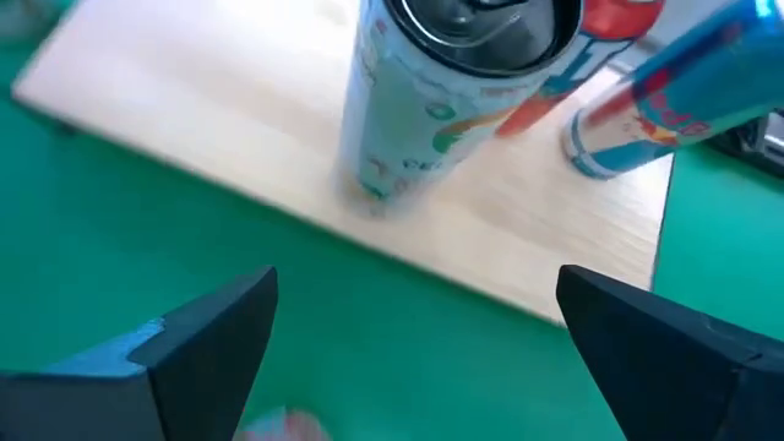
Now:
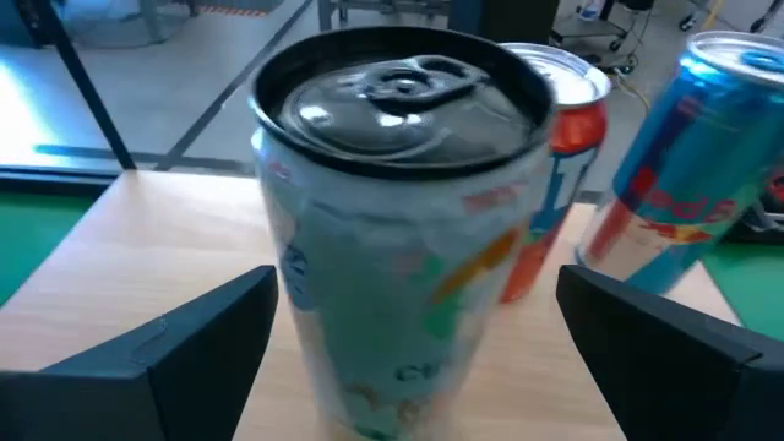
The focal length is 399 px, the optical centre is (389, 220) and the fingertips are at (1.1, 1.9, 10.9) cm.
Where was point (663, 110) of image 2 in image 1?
[711, 27]
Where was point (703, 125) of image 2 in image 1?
[727, 56]
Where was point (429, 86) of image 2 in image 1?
out of view
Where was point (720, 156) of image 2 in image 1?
[722, 87]
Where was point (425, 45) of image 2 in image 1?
out of view
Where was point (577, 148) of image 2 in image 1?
[614, 37]
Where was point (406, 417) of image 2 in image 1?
[398, 187]
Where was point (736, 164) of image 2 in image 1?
[729, 99]
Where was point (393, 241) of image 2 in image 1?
[432, 94]
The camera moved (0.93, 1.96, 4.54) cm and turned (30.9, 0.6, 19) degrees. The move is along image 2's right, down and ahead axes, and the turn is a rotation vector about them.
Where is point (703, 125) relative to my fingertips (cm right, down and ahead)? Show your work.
Match in image 1: (727, 56)
Lens distortion: small
With the camera's turn undone = (727, 56) rotated by (-30.9, -0.6, -19) degrees = (650, 190)
Disparity in y = 190 - 125 = 65 px
Pixels from centre = 190 - 220 = -30 px
Depth = (focal length * move down - pixels from centre * move ahead) / disparity = (399 * 1.96 - (-30) * 4.54) / 65 = (782.04 - (-136.2)) / 65 = 918.24 / 65 = 14.1 cm
Right of the camera ≈ 11.3 cm
Down from the camera ≈ -3.4 cm
From the fingertips = (right, down, depth) - fingertips = (11.3, -3.4, 14.1) - (1.1, 1.9, 10.9) = (10.2, -5.3, 3.2) cm
Is that point where the fingertips would close? no
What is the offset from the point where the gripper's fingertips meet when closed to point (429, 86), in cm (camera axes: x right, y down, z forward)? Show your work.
Match in image 1: out of view, so can't triangulate
Depth ≈ 11.0 cm
Right of the camera = (x - centre x) * depth / focal length = (429 - 389) * 11.0 / 399 = 1.1 cm
Down from the camera = (y - centre y) * depth / focal length = (86 - 220) * 11.0 / 399 = -3.7 cm
From the fingertips = (right, down, depth) - fingertips = (1.1, -3.7, 11.0) - (1.1, 1.9, 10.9) = (0.0, -5.6, 0.1) cm
Is that point where the fingertips would close? no
